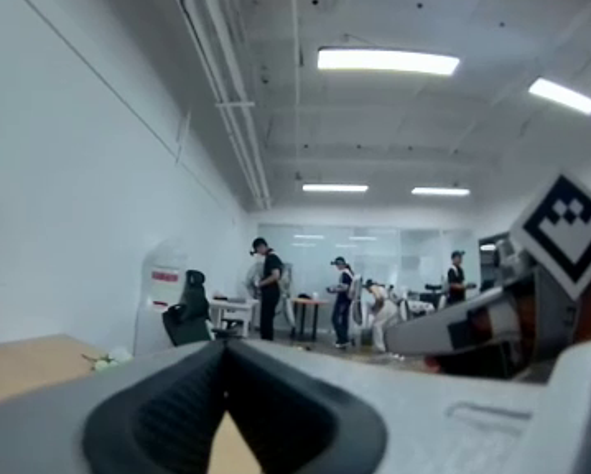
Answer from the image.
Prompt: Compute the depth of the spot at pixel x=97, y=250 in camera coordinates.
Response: I'd estimate 1.069 m.

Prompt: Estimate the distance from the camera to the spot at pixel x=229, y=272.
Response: Depth: 4.158 m.

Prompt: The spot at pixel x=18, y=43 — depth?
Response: That's 0.411 m.

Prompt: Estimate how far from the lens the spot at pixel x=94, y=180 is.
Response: Somewhere near 1.010 m.

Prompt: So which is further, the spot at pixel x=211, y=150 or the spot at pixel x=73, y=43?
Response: The spot at pixel x=211, y=150 is further.

